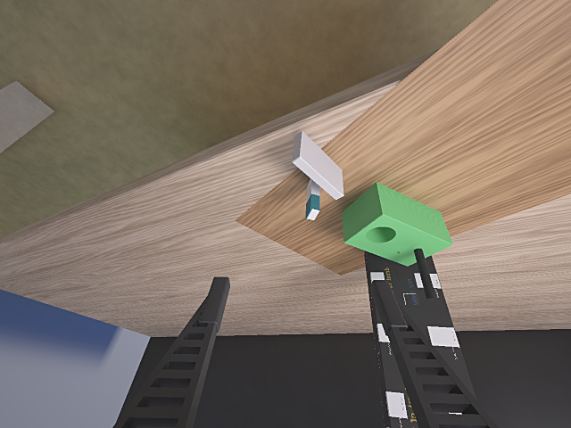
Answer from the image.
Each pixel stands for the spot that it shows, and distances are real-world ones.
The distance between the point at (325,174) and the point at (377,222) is 8.6 cm.
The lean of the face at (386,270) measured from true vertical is 0°.
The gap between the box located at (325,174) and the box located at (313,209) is 1.7 cm.
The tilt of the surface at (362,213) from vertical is 0°.
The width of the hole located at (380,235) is 3.5 cm.
